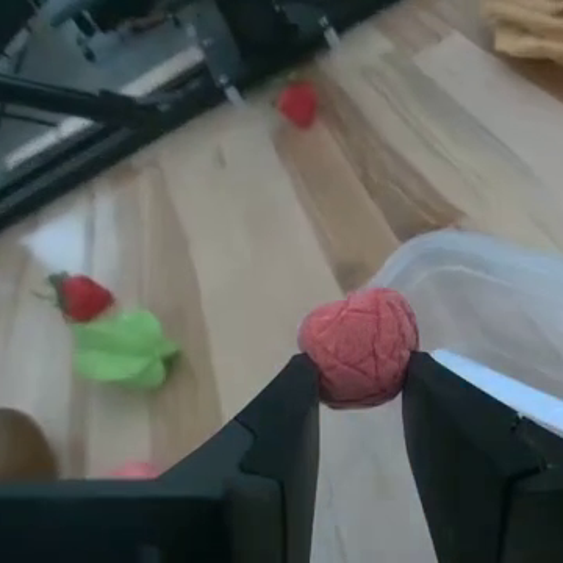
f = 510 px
[request] Compute the depth of the pink fruit at pixel <355, 344> in camera coordinates. Report lengths in centimeters. Return JSON.
[reply] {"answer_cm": 9.7}
[request] Looking at the pink fruit at pixel <355, 344>, how wide is it? Report lengths in centimeters. Return JSON.
[reply] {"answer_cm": 2.2}
